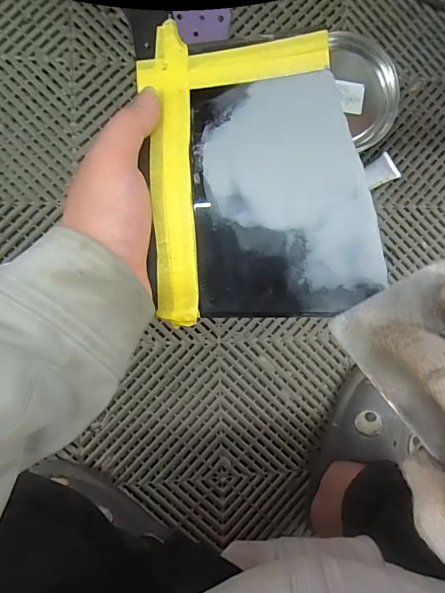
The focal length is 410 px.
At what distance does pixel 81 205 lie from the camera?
0.217 m

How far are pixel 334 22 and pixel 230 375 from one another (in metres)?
0.528

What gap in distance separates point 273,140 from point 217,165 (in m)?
0.035

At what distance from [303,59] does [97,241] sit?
0.171 metres

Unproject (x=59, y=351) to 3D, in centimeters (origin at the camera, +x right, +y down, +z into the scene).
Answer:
(-7.8, 2.7, 19.8)

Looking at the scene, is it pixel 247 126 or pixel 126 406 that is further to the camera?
pixel 126 406

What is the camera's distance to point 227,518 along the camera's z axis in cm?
58.9

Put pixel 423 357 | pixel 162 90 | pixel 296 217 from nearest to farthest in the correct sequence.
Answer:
pixel 423 357, pixel 296 217, pixel 162 90

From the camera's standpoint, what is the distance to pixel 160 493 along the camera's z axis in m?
0.574

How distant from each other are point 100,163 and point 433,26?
2.100 feet

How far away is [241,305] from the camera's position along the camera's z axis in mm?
251

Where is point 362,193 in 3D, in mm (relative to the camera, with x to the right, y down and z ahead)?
(78, -57, 228)

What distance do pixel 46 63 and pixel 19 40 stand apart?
0.040 m

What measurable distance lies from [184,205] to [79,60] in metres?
0.431

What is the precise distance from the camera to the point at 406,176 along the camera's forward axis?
0.630m

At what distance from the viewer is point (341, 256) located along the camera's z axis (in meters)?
0.236

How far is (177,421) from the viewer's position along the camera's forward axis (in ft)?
1.913

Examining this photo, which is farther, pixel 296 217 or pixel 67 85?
pixel 67 85

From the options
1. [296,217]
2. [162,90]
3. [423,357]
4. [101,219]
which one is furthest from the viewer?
[162,90]

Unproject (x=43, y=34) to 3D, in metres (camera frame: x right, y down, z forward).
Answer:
(-0.228, -0.334, 0.526)

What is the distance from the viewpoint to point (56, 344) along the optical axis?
0.198m

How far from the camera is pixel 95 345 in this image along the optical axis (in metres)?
0.208

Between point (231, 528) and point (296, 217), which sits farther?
point (231, 528)
